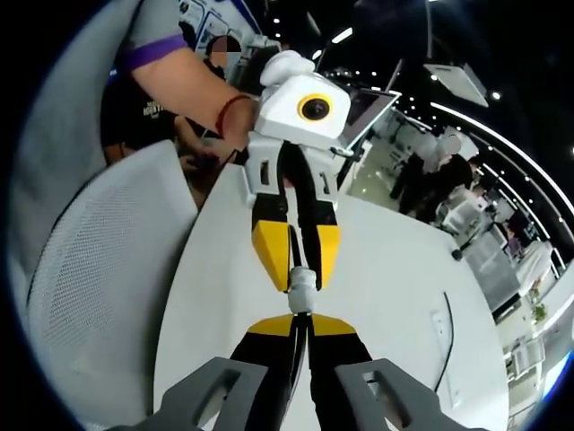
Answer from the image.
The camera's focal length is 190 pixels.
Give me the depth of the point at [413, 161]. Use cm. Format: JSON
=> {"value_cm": 253.1}
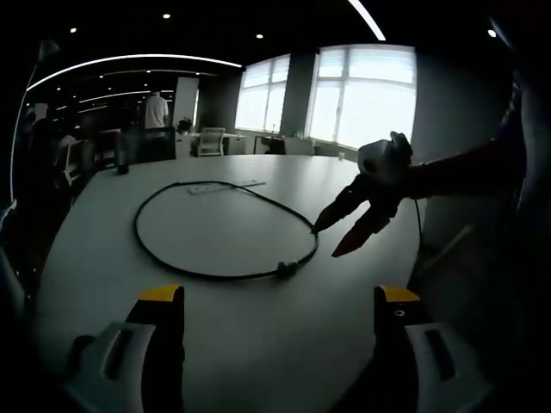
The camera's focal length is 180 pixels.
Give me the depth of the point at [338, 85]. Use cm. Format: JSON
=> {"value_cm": 240.0}
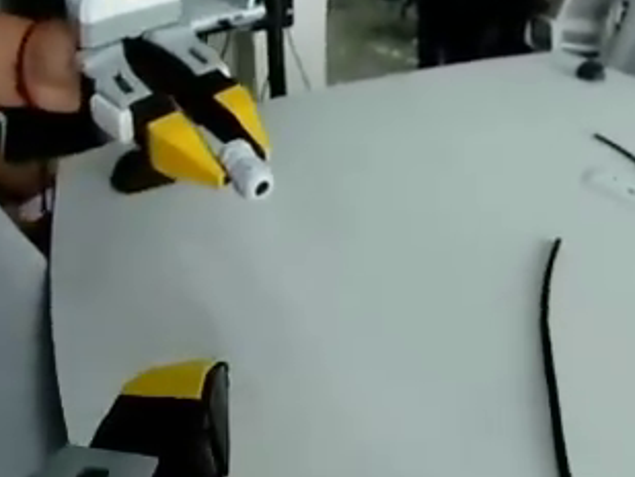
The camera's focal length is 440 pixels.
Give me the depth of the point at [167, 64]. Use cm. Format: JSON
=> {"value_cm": 24.7}
